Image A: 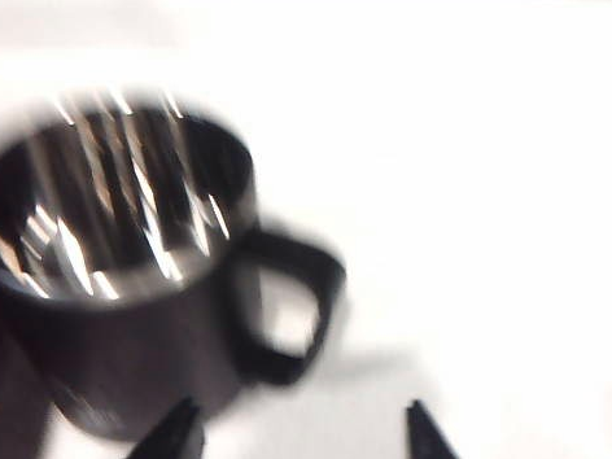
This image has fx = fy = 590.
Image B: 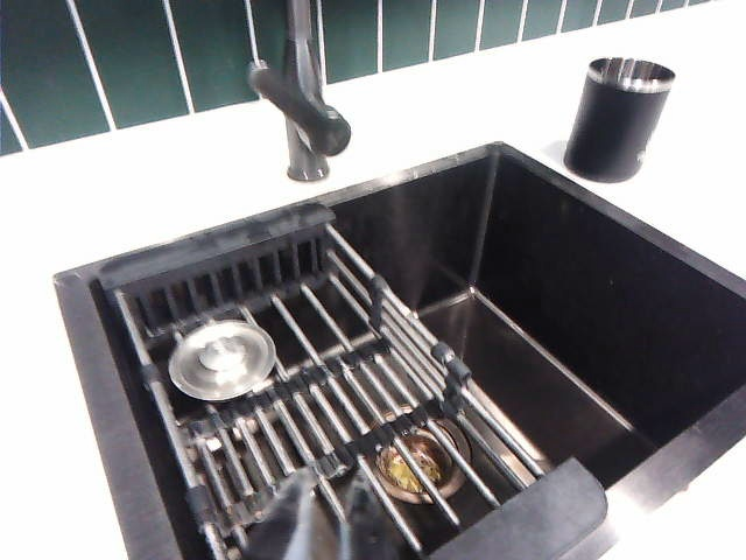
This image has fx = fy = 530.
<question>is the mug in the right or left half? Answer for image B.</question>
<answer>Right.</answer>
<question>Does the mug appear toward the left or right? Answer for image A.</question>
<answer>Left.</answer>
